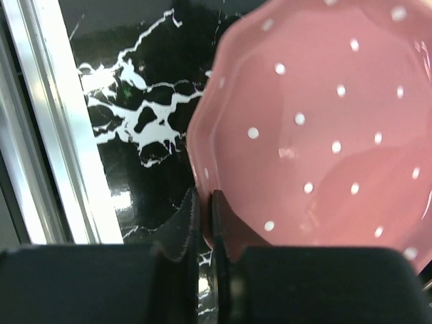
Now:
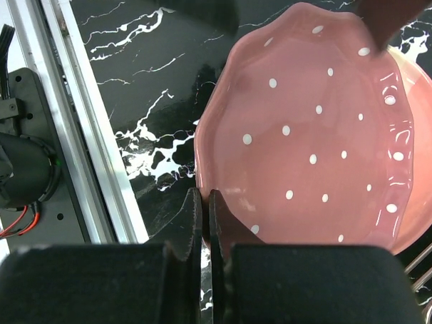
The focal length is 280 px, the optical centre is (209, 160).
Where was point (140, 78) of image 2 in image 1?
out of view
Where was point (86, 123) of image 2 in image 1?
[23, 37]
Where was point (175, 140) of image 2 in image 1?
[175, 95]
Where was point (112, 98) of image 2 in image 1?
[76, 2]
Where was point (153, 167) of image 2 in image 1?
[137, 130]
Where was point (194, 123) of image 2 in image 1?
[206, 73]
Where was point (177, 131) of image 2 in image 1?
[179, 81]
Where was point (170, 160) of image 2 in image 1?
[164, 123]
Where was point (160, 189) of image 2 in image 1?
[145, 164]
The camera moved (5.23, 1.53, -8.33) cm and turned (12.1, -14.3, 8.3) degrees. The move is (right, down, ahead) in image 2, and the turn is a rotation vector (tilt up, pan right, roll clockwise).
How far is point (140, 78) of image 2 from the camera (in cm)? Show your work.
In image 1: out of view, so can't triangulate
Estimated depth: about 27.1 cm
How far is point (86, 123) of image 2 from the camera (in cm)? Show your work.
In image 1: (23, 37)
Lens distortion: small
Corrected for the turn = (23, 37) rotated by (-12.1, 14.3, -8.3) degrees = (109, 131)
Shift in x = 109 - 86 = 23 px
Pixels from centre = 109 - 209 = -100 px
Depth = (focal length * move right - pixels from centre * move ahead) / shift = (280 * 5.23 - (-100) * (-8.33)) / 23 = (1464.4 - 833) / 23 = 631.4 / 23 = 27.5 cm
